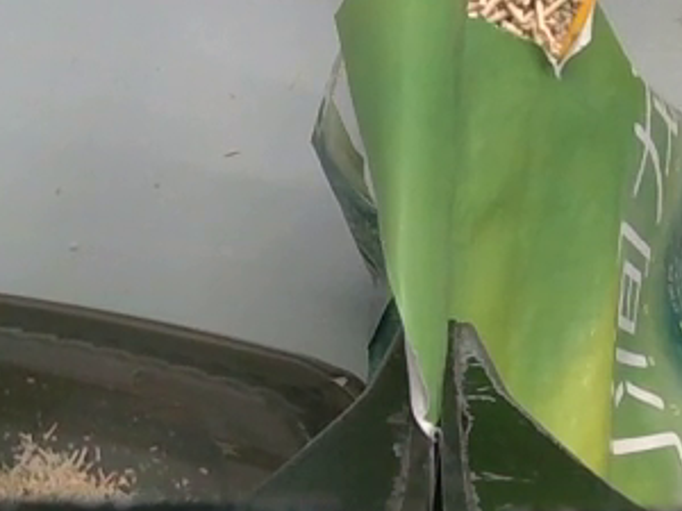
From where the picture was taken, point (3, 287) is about 52.2 cm away.
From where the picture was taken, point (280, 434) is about 35.3 cm away.
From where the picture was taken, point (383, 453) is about 9.0 cm away.
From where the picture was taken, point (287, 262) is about 45.8 cm away.
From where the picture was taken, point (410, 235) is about 13.7 cm away.
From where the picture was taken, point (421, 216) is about 13.9 cm away.
